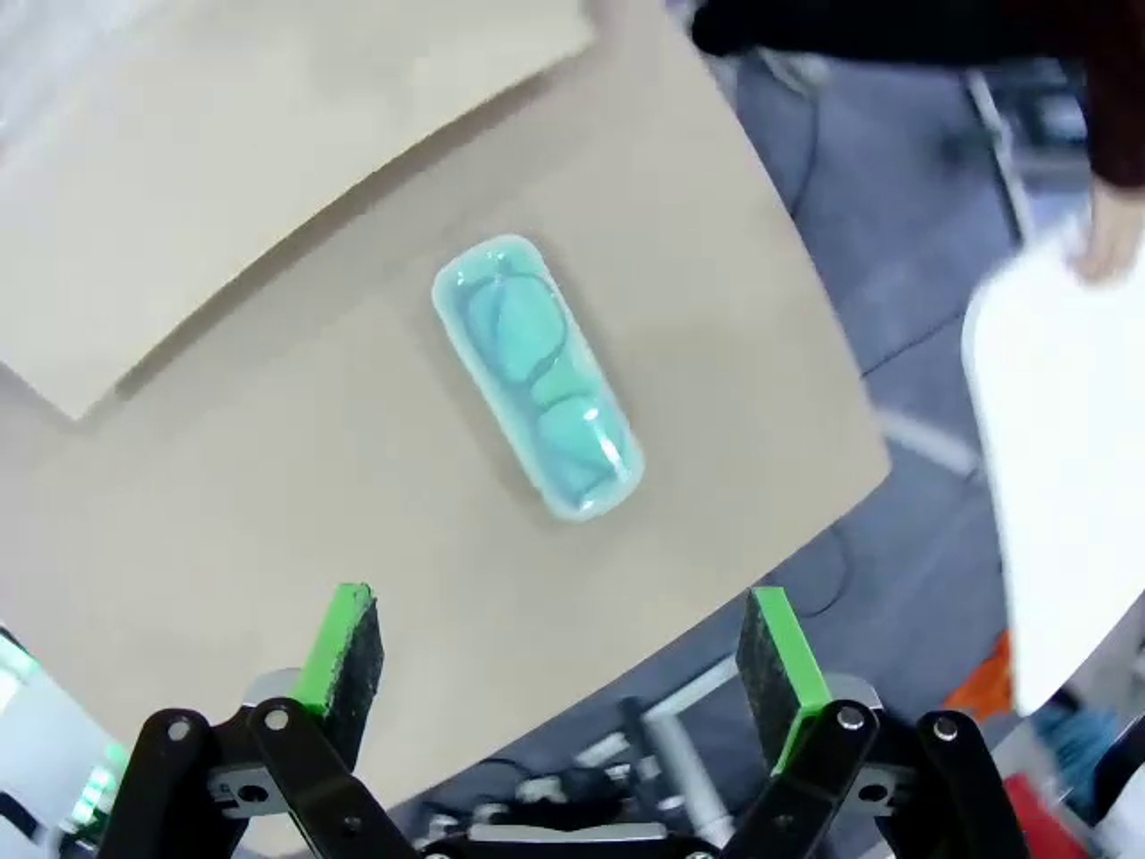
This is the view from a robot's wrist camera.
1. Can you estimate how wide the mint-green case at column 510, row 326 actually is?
approximately 60 mm
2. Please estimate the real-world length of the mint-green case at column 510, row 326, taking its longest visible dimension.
approximately 160 mm
